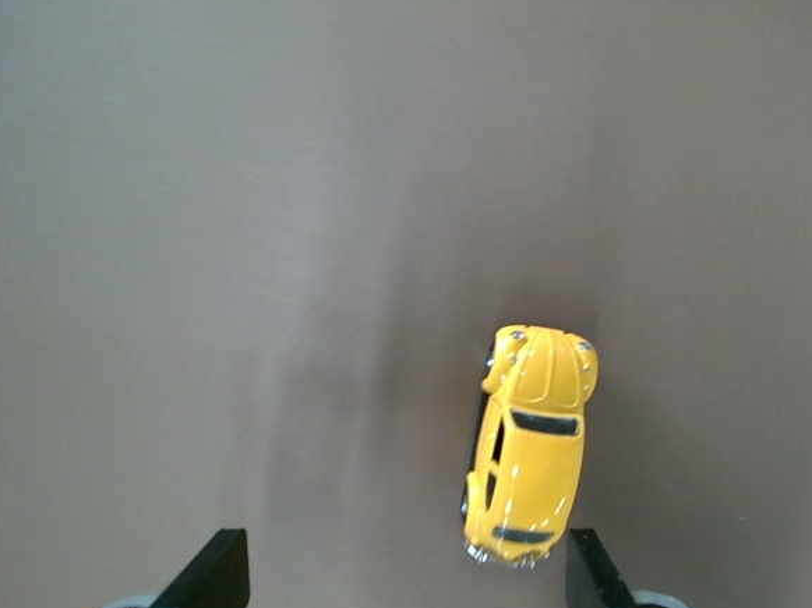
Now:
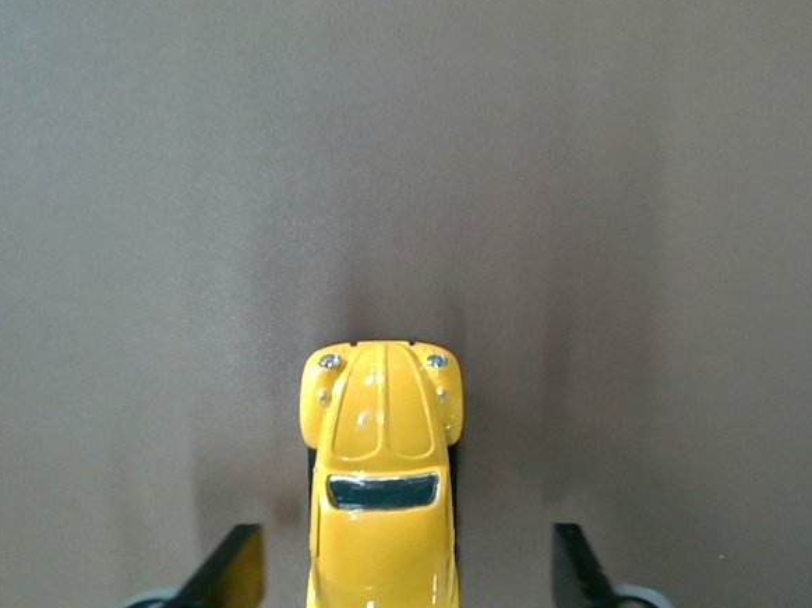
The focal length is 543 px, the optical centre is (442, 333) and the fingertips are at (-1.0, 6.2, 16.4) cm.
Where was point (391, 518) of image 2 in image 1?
[549, 440]
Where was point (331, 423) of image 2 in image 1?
[515, 375]
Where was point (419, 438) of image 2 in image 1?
[569, 395]
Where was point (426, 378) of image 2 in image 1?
[578, 357]
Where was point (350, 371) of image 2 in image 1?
[531, 344]
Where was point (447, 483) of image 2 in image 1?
[583, 425]
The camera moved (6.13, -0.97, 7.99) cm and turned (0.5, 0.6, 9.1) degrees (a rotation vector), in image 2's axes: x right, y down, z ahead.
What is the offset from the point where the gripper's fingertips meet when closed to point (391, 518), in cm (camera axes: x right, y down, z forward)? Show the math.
Match in image 1: (549, 440)
Lens distortion: small
Corrected for the turn = (549, 440) rotated by (-0.5, -0.6, -9.1) degrees = (559, 427)
Disparity in x = 559 - 391 = 168 px
Pixels from centre = 559 - 442 = 117 px
Depth = (focal length * move right - pixels from centre * move ahead) / disparity = (543 * 6.13 - 117 * 7.99) / 168 = (3328.59 - 934.83) / 168 = 2393.76 / 168 = 14.2 cm
Right of the camera = (x - centre x) * depth / focal length = (391 - 442) * 14.2 / 543 = -1.3 cm
Down from the camera = (y - centre y) * depth / focal length = (518 - 333) * 14.2 / 543 = 4.8 cm
From the fingertips = (right, down, depth) - fingertips = (-1.3, 4.8, 14.2) - (-1.0, 6.2, 16.4) = (-0.3, -1.4, -2.2) cm
Between the fingers? maybe
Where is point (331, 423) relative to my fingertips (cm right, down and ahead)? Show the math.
Match in image 1: (515, 375)
Lens distortion: small
Corrected for the turn = (515, 375) rotated by (-0.5, -0.6, -9.1) degrees = (515, 368)
Disparity in x = 515 - 331 = 184 px
Pixels from centre = 515 - 442 = 73 px
Depth = (focal length * move right - pixels from centre * move ahead) / disparity = (543 * 6.13 - 73 * 7.99) / 184 = (3328.59 - 583.27) / 184 = 2745.32 / 184 = 14.9 cm
Right of the camera = (x - centre x) * depth / focal length = (331 - 442) * 14.9 / 543 = -3.0 cm
Down from the camera = (y - centre y) * depth / focal length = (423 - 333) * 14.9 / 543 = 2.5 cm
From the fingertips = (right, down, depth) - fingertips = (-3.0, 2.5, 14.9) - (-1.0, 6.2, 16.4) = (-2.0, -3.7, -1.5) cm
Between the fingers? no
